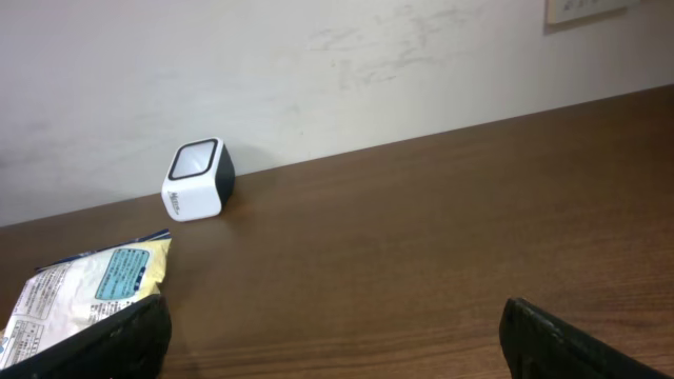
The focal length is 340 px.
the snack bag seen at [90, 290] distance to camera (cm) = 33.2
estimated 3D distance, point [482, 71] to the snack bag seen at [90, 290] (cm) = 61.5
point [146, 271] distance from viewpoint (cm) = 36.2
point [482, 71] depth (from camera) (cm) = 56.5
